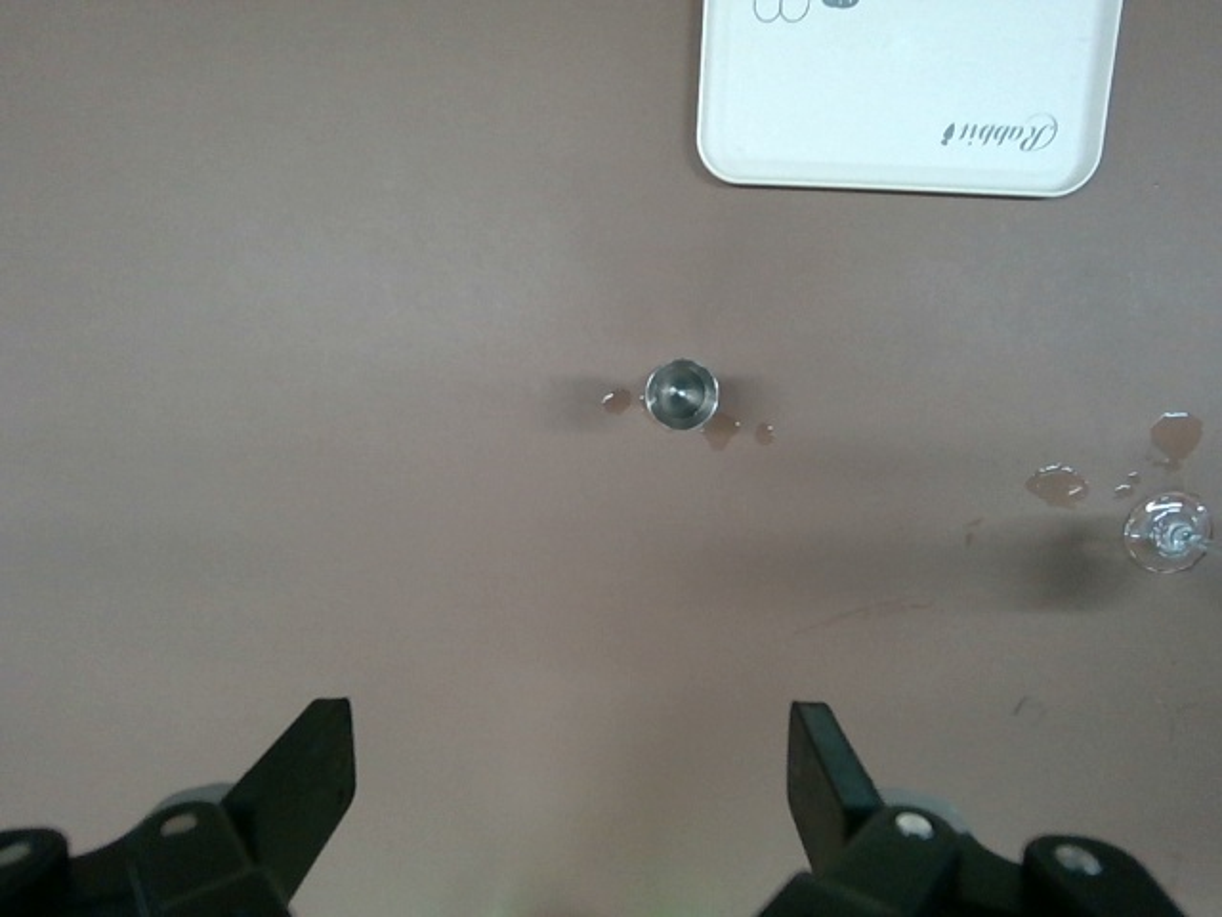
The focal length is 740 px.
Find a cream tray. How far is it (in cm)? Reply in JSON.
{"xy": [905, 163], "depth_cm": 56.9}
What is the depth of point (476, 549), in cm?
62.7
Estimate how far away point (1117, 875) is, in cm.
9.3
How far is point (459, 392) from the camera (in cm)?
60.7
